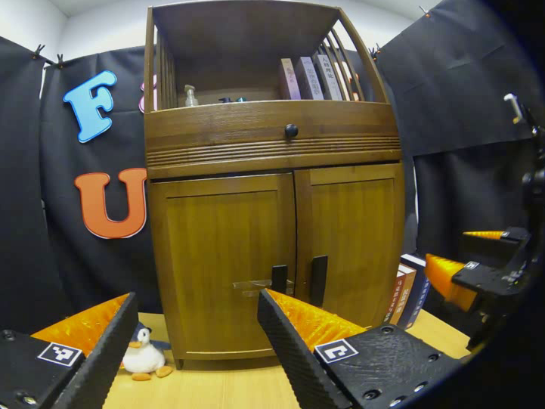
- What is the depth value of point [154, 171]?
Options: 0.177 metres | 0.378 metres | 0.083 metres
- 0.378 metres
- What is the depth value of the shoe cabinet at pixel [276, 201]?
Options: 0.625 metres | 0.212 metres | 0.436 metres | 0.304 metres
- 0.436 metres
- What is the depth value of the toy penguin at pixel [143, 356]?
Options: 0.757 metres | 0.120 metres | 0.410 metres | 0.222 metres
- 0.410 metres
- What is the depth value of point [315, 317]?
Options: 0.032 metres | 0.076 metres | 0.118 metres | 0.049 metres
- 0.118 metres
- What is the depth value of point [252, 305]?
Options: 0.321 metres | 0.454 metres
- 0.454 metres
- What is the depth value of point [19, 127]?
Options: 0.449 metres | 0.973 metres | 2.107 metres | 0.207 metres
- 0.449 metres
